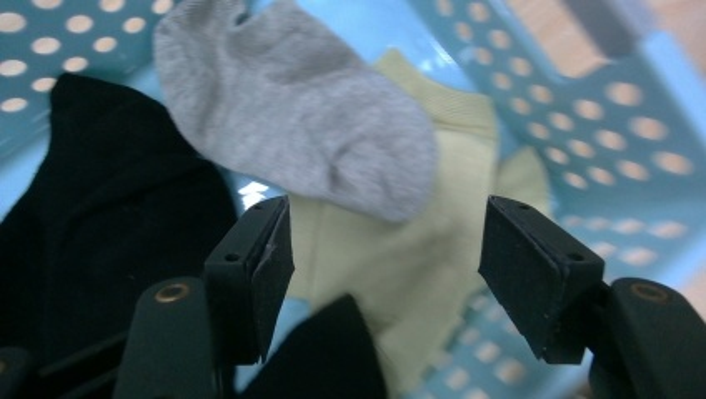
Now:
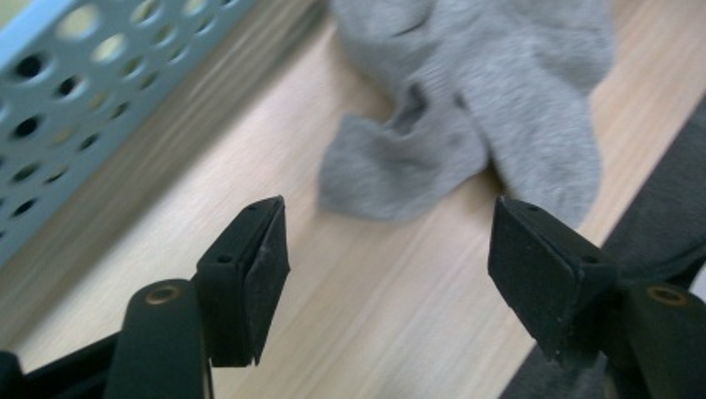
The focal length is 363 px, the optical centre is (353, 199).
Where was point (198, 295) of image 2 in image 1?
on the gripper
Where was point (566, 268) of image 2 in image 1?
on the gripper
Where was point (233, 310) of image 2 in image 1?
on the gripper
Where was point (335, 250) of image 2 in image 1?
out of view
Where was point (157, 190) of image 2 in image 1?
out of view
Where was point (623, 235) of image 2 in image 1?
out of view
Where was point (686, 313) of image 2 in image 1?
on the gripper
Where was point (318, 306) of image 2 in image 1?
out of view
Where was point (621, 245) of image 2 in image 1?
out of view
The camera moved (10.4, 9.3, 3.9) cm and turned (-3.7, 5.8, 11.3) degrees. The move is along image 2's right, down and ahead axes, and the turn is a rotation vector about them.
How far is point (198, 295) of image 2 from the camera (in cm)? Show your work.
In image 1: it moves with the camera, so can't triangulate
Estimated depth ≈ 6.8 cm
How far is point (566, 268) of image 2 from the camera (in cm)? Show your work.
In image 1: it moves with the camera, so can't triangulate
Estimated depth ≈ 6.9 cm
